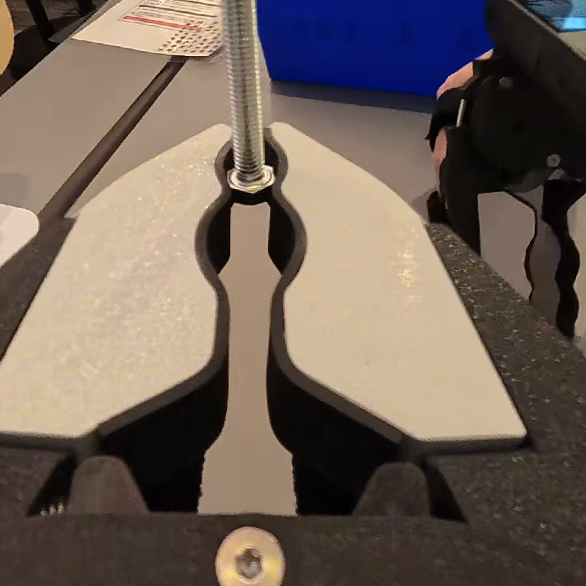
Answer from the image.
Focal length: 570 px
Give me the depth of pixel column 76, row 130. I'd estimate 50.4 cm.
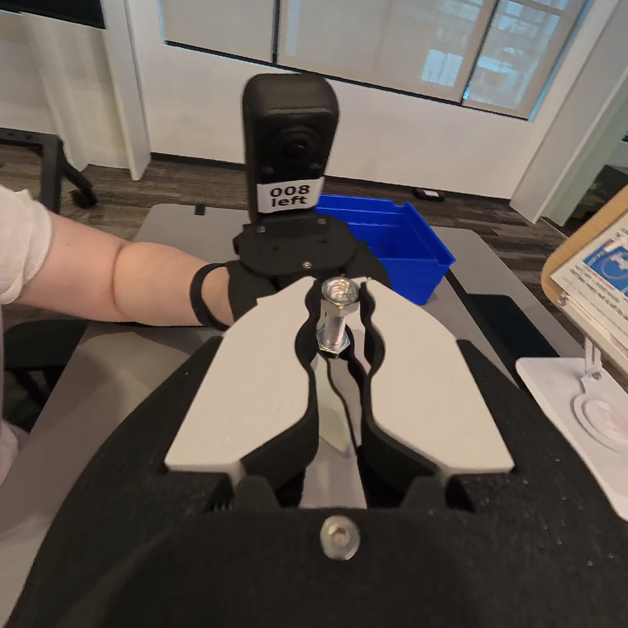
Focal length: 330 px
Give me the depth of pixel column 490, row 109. I'd estimate 270.5 cm.
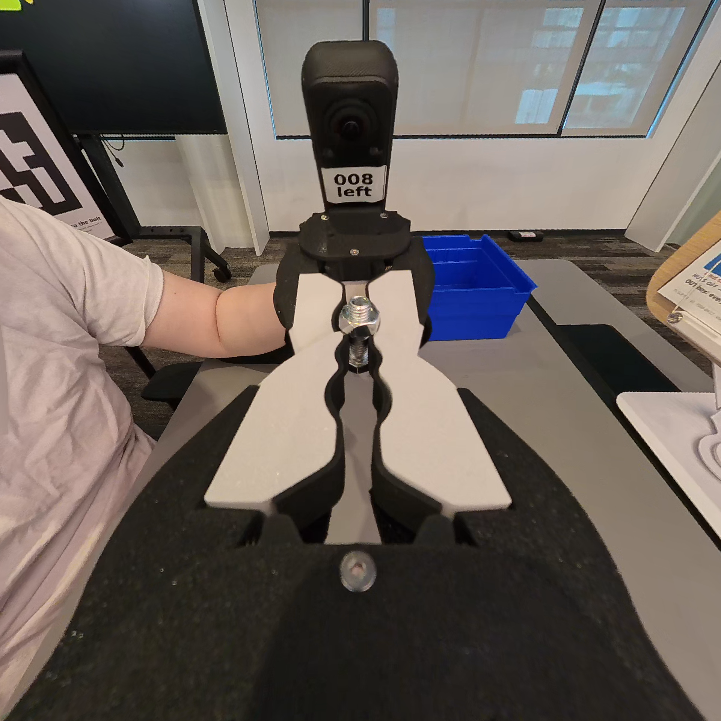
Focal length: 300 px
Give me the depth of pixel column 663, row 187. I'd estimate 250.0 cm.
